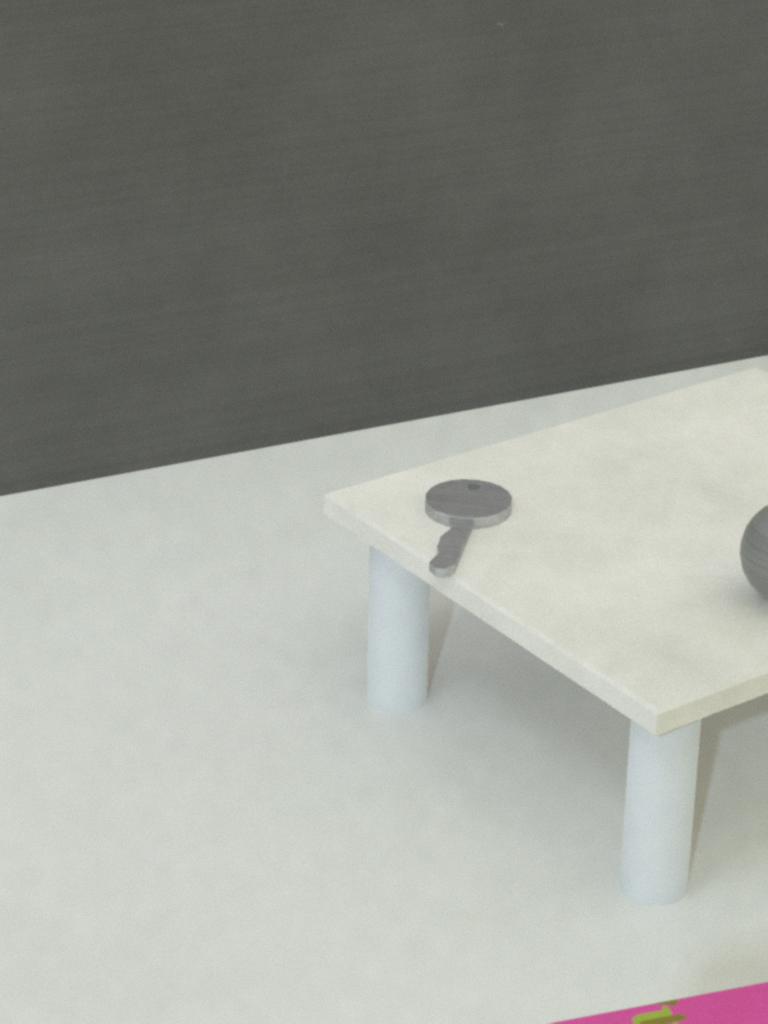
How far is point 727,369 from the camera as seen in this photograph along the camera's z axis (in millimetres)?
1017

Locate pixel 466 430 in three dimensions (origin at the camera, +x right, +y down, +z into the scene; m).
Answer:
(0.031, -0.030, 0.962)

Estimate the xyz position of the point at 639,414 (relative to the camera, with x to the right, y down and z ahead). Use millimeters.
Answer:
(80, -31, 813)

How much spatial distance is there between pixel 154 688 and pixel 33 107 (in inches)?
7.92

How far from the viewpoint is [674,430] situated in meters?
0.802

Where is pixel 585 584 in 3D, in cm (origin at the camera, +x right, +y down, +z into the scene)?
(5.5, 2.0, 71.1)

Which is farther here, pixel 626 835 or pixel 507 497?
pixel 507 497

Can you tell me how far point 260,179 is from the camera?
0.899m

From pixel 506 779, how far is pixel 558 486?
8.8 cm

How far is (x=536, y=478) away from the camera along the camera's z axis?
770 millimetres

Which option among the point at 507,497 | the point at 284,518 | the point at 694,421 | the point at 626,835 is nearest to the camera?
the point at 626,835

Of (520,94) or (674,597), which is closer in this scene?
(674,597)

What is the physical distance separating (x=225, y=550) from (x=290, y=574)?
0.028m

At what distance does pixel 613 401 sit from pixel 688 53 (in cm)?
13.3

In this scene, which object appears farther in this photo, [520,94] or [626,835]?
[520,94]

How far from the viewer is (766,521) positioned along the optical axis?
27.18 inches

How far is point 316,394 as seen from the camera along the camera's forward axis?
946mm

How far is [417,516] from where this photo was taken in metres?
0.747

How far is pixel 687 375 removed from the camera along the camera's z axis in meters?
1.011

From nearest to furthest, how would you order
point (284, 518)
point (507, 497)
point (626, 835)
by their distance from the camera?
1. point (626, 835)
2. point (507, 497)
3. point (284, 518)

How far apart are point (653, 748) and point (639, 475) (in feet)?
0.407

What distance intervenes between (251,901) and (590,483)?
16.6 cm

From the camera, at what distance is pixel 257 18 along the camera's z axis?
0.873 metres
